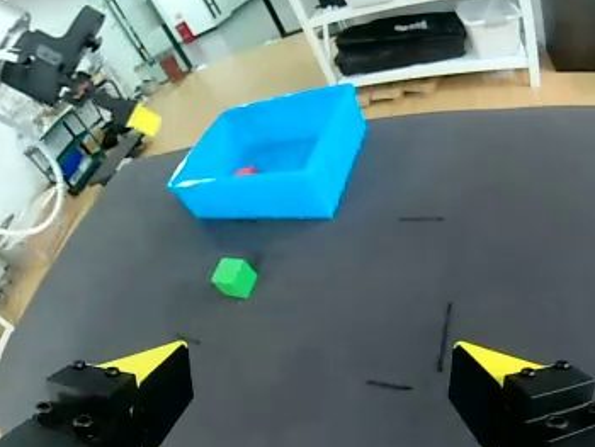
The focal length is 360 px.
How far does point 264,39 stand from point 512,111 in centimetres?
374.6

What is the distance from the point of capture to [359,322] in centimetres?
29.7

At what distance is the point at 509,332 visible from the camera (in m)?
0.227

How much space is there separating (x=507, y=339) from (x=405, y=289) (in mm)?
99

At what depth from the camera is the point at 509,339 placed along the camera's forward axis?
224mm

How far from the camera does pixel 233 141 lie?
55.3 centimetres

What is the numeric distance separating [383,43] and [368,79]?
21.9 cm

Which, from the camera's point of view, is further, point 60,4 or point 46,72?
point 60,4

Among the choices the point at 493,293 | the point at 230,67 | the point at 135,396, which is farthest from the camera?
the point at 230,67

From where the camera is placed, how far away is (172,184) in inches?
18.19

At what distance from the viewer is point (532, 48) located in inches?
50.85

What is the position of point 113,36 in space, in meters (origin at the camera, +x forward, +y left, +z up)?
(3.889, 2.525, 2.469)

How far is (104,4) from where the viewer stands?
3632 millimetres

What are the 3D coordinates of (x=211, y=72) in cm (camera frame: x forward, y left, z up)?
(366.8, 97.7, 166.3)

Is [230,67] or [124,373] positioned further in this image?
[230,67]

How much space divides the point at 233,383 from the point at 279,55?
320.1cm

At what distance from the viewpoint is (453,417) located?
209 mm

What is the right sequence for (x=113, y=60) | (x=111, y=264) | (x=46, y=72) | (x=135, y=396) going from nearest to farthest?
1. (x=135, y=396)
2. (x=46, y=72)
3. (x=111, y=264)
4. (x=113, y=60)

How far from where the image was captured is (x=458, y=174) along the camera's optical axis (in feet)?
1.151

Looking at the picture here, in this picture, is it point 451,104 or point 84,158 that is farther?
point 84,158

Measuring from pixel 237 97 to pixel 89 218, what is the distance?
2211 millimetres

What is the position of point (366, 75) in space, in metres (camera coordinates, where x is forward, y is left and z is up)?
(1.834, -0.364, 0.814)

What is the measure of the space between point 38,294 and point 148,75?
4385 millimetres
